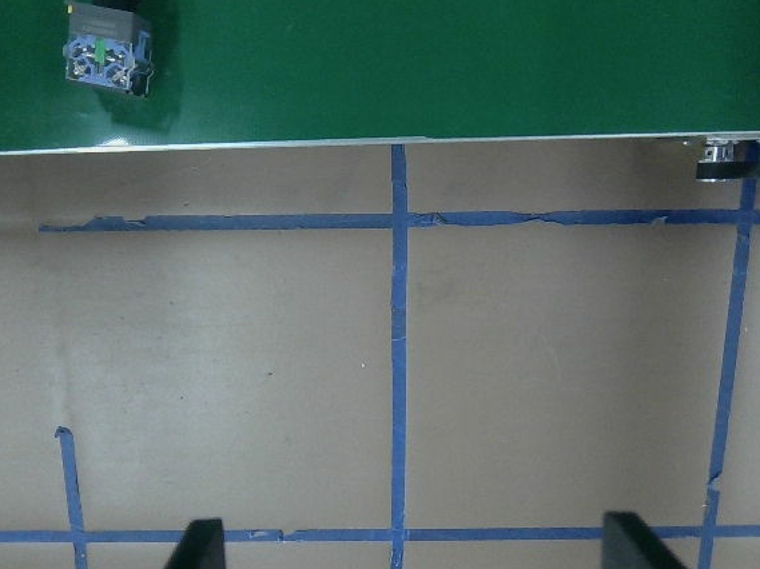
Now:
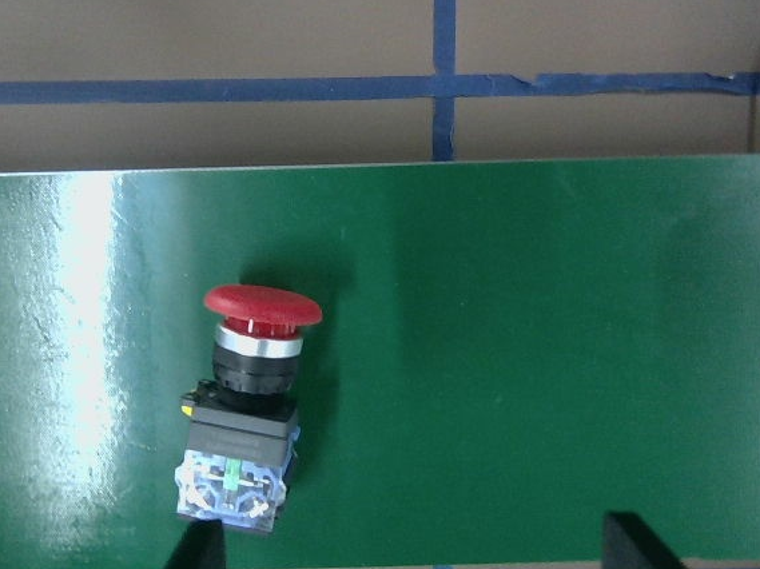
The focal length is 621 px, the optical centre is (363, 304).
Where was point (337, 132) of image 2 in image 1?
out of view
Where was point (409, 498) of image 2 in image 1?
[370, 97]
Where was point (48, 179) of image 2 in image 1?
out of view
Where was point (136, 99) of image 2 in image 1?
out of view
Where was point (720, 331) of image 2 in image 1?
out of view
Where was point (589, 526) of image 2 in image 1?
[492, 115]
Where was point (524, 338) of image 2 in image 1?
out of view
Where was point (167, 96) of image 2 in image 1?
out of view
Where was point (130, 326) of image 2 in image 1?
out of view
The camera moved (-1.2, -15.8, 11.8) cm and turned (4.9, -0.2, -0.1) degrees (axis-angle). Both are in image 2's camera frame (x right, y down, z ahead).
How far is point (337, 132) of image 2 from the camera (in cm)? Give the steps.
In image 1: out of view, so can't triangulate
Estimated depth ≈ 28.6 cm
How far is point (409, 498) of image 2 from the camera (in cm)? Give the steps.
In image 1: (370, 97)
Lens distortion: small
With the camera's turn undone = (370, 97) rotated by (-4.9, 0.2, 0.1) degrees = (372, 155)
Parallax in y = 155 - 498 = -343 px
Pixels from centre = 155 - 304 = -149 px
Depth = (focal length * move down - pixels from centre * move ahead) / parallax = (621 * (-15.8) - (-149) * 11.8) / (-343) = (-9811.8 - (-1758.2)) / (-343) = -8053.6 / (-343) = 23.5 cm
